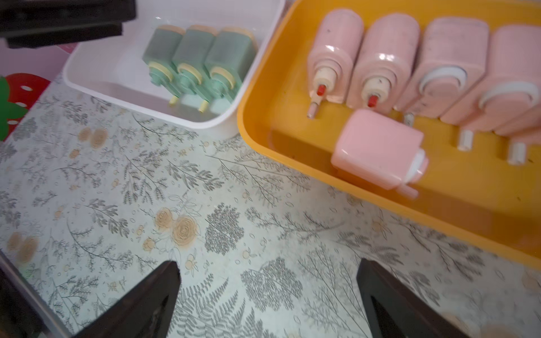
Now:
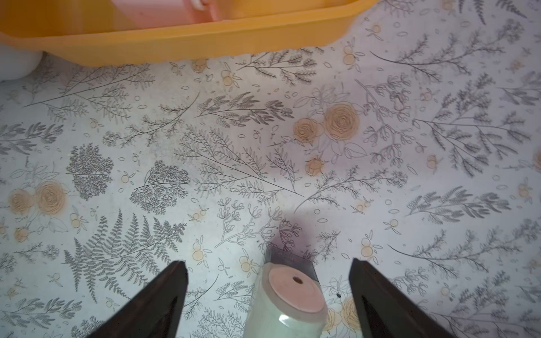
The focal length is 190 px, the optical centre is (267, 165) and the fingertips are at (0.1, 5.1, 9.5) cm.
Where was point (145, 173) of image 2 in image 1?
[265, 261]
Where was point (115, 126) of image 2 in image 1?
[261, 207]
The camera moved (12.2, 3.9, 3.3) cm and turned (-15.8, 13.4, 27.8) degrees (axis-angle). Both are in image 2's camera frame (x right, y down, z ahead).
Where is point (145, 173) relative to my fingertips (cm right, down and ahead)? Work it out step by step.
Same point in image 1: (265, 261)
Lens distortion: small
Corrected for the turn = (265, 261) rotated by (15.8, -13.4, -27.8) degrees = (253, 205)
Parallax in x = 253 − 145 = 108 px
Pixels from centre = 253 − 267 = -14 px
Depth = (focal length × move right − pixels from centre × move ahead) ÷ parallax = (190 × 12.2 − (-14) × 3.3) ÷ 108 = (2318 − (-46.2)) ÷ 108 = 2364.2 ÷ 108 = 21.9 cm
Right of the camera = (x − centre x) × depth ÷ focal length = (145 − 267) × 21.9 ÷ 190 = -14.1 cm
Down from the camera = (y − centre y) × depth ÷ focal length = (173 − 165) × 21.9 ÷ 190 = 0.9 cm
Offset = (right, down, depth) − fingertips = (-14.1, 0.9, 21.9) − (0.1, 5.1, 9.5) = (-14.2, -4.2, 12.4) cm
If I closed now, would that point be between the fingertips? no
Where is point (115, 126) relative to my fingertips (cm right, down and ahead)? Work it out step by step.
Same point in image 1: (261, 207)
Lens distortion: small
Corrected for the turn = (261, 207) rotated by (15.8, -13.4, -27.8) degrees = (226, 165)
Parallax in x = 226 − 115 = 111 px
Pixels from centre = 226 − 267 = -41 px
Depth = (focal length × move right − pixels from centre × move ahead) ÷ parallax = (190 × 12.2 − (-41) × 3.3) ÷ 111 = (2318 − (-135.3)) ÷ 111 = 2453.3 ÷ 111 = 22.1 cm
Right of the camera ≈ -17.6 cm
Down from the camera ≈ -4.3 cm
Offset = (right, down, depth) − fingertips = (-17.6, -4.3, 22.1) − (0.1, 5.1, 9.5) = (-17.7, -9.4, 12.6) cm
If I closed now, would that point be between the fingertips? no
